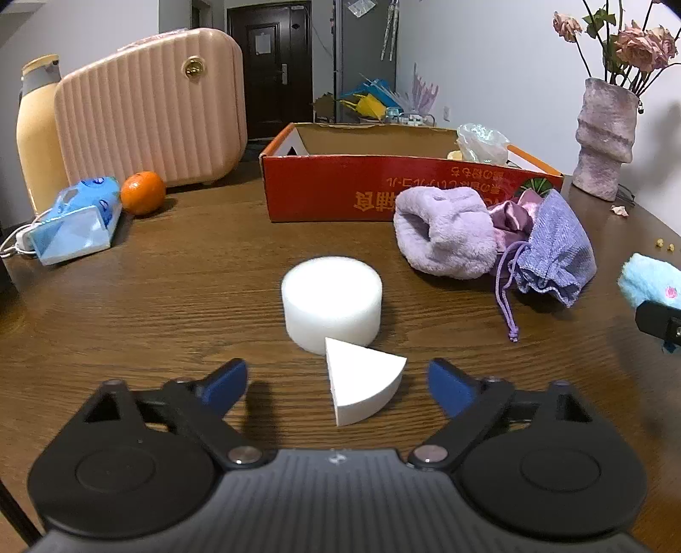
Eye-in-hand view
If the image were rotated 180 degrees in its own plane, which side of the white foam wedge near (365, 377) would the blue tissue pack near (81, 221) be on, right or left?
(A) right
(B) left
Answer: A
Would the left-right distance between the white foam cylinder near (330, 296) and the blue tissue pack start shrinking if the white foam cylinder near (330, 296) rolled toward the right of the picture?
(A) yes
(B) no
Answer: B
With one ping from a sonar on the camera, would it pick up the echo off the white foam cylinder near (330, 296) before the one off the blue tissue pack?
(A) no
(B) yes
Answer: B
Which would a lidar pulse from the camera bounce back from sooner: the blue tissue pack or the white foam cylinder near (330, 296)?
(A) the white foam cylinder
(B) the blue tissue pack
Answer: A
